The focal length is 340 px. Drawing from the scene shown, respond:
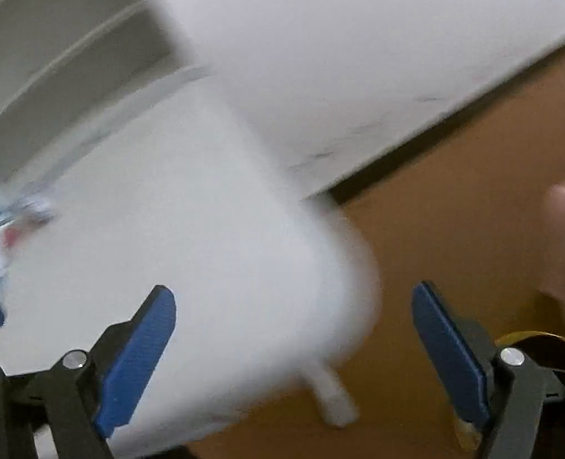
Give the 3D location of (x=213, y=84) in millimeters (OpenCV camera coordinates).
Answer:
(-82, -169, 370)

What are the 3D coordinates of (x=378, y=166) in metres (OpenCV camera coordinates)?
(0.286, -0.185, 0.982)

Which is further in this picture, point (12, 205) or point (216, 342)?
point (12, 205)

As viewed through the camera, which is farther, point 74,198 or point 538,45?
point 538,45

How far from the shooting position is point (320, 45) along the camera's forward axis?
0.693 metres

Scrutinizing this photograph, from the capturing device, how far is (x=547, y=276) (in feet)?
1.493

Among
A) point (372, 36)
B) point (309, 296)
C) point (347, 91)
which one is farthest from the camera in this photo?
point (347, 91)

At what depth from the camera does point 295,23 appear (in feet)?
2.095

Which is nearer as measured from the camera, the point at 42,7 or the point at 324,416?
the point at 42,7

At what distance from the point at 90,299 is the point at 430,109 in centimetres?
101.9

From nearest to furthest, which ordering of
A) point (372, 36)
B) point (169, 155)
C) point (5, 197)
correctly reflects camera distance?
point (169, 155), point (5, 197), point (372, 36)

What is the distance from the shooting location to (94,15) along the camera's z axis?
17.19 inches

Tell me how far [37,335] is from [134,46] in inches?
19.77

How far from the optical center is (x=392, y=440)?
609 millimetres

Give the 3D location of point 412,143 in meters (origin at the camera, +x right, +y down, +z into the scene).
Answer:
(0.400, -0.262, 0.979)

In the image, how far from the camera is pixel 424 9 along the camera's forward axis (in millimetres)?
703

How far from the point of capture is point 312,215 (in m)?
0.201

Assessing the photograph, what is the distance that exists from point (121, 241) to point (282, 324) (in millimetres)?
163

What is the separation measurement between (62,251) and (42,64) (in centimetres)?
40.8

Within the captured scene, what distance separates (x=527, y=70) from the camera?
986 millimetres

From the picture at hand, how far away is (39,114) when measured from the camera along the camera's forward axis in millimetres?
501

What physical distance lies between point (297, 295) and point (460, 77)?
1.043 meters

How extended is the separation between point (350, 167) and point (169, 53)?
0.608m
